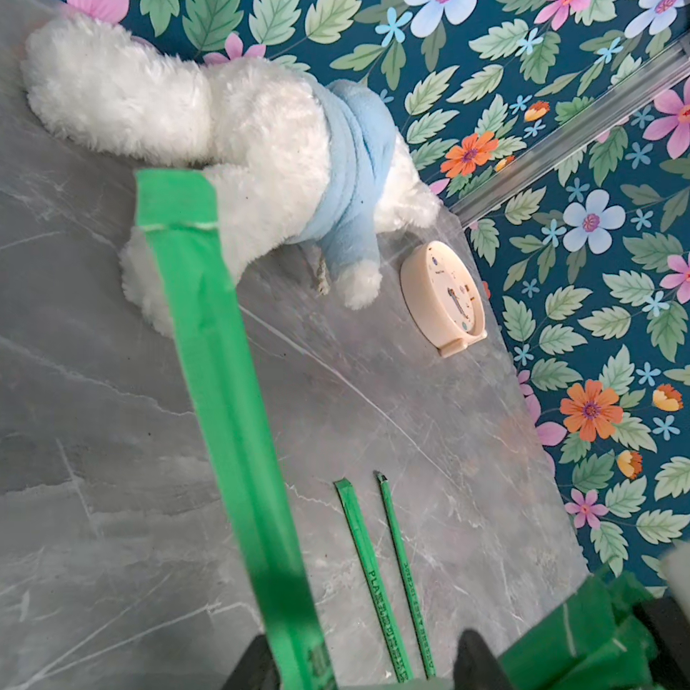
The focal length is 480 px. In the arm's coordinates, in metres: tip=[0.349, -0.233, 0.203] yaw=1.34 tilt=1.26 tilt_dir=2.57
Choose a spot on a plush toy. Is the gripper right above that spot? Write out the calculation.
Plush toy: at (299, 149)
Going straight down, the gripper lands at: (375, 653)
Gap right in the image ≈ 0.008 m (measured in the arm's xy plane; from this camera angle, the point appears left of the landing spot)
Gap up in the image ≈ 0.284 m
Image right, in the arm's axes = (cos(yaw), sin(yaw)) = (cos(1.34), sin(1.34)) = (0.229, 0.973)
Image up, in the arm's axes = (-sin(yaw), cos(yaw)) = (-0.973, 0.229)
Move = gap right × image right + gap up × image up = 0.008 × (0.229, 0.973) + 0.284 × (-0.973, 0.229) = (-0.274, 0.073) m
New position = tip + move = (0.349, -0.233) + (-0.274, 0.073) = (0.075, -0.160) m
Length of the move = √((-0.274)² + 0.073²) = 0.284 m
Lined up (within 0.02 m)? 0.284 ≥ 0.02, so no
